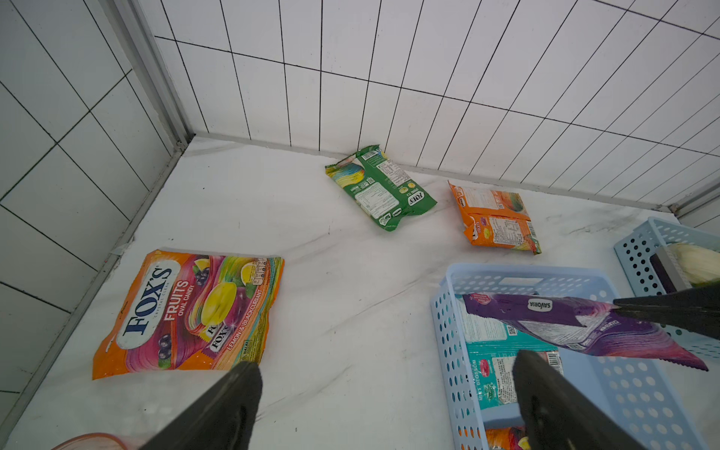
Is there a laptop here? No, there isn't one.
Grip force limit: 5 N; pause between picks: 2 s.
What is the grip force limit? The grip force limit is 5 N.
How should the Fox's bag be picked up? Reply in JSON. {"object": "Fox's bag", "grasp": "pinch a sealed edge", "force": "gentle", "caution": "avoid tearing the packaging"}
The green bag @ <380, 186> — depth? 45.6 cm
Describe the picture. Several colorful snack-style bags lie on a white surface against a tiled wall, with light blue baskets at the right and a purple bag held over one of them.
